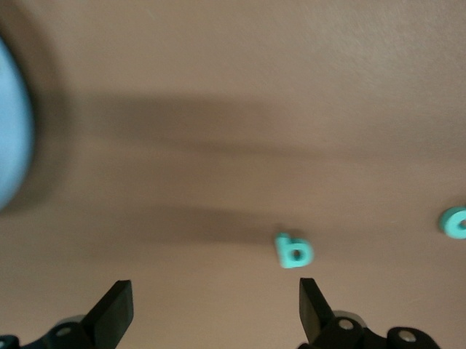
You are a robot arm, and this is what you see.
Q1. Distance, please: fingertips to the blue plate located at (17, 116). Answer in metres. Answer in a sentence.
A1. The distance separating the blue plate located at (17, 116) from the fingertips is 0.189 metres.

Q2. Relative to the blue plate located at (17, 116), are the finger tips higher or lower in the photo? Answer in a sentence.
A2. In the photo, the finger tips appear lower than the blue plate located at (17, 116).

